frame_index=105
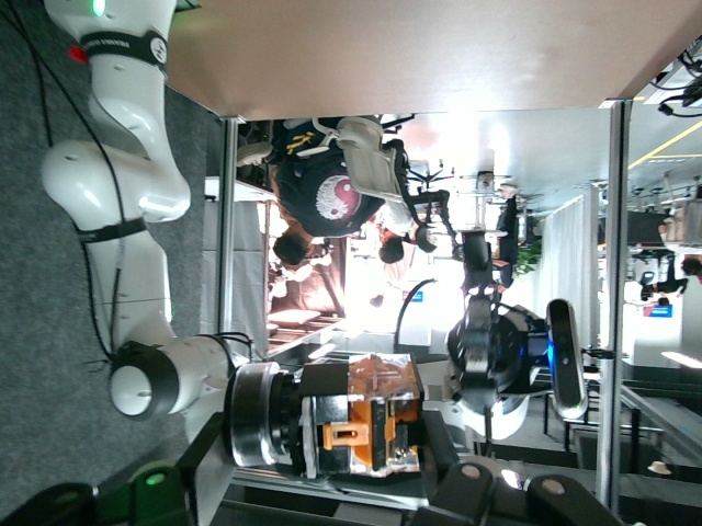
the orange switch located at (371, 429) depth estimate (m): 0.14
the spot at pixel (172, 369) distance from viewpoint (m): 0.54
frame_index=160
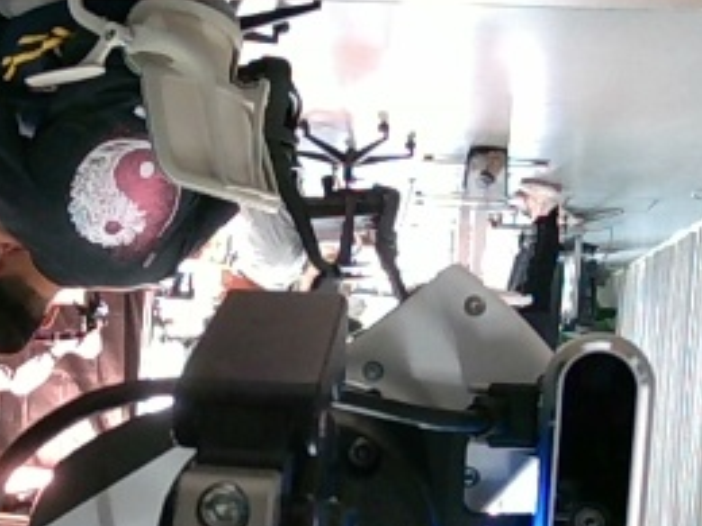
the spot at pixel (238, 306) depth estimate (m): 0.23
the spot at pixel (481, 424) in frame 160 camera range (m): 0.28
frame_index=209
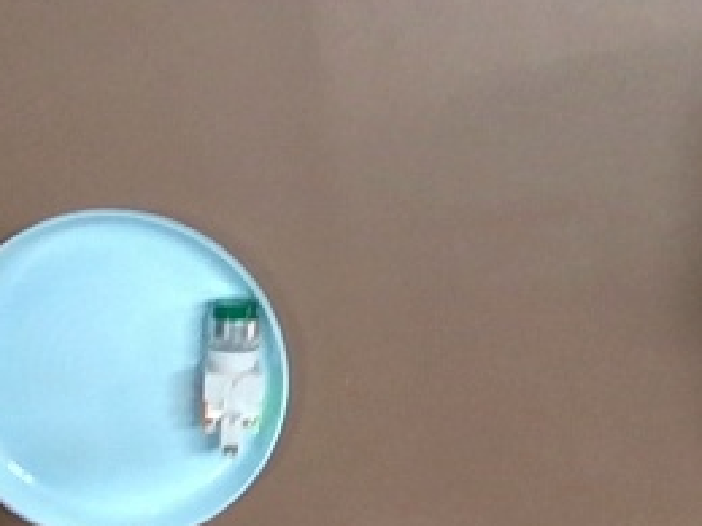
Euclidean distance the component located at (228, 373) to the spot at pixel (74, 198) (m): 0.12
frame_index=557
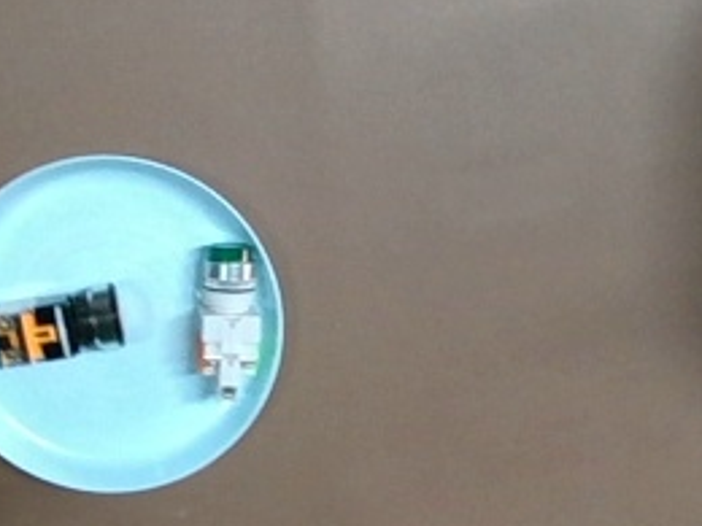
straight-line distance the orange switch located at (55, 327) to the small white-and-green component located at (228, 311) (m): 0.09
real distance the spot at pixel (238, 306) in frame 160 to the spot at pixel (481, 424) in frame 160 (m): 0.08
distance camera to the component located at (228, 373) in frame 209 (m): 0.53
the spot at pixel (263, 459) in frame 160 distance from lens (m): 0.17
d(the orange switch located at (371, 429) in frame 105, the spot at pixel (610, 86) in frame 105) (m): 1.27
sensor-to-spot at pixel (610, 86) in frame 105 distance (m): 1.09
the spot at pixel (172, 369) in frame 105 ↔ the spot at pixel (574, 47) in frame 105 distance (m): 1.00
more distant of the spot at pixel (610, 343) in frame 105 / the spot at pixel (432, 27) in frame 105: spot at pixel (610, 343) in frame 105
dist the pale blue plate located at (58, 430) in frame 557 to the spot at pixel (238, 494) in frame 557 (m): 0.11
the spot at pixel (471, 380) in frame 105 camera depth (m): 0.37
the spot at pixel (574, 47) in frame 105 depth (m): 0.91
